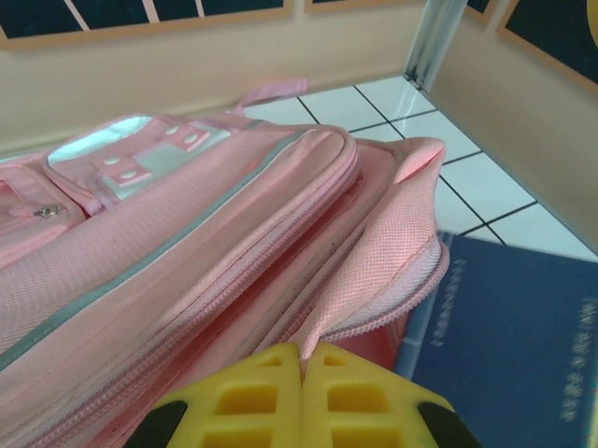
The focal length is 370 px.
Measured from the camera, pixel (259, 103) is 0.53 metres away.
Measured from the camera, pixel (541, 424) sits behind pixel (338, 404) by 0.09 metres.
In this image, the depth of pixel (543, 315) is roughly 0.18 metres.
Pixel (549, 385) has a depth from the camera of 0.17 metres.
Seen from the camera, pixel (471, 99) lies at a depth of 0.60 metres.
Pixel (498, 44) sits 0.53 metres from the camera.
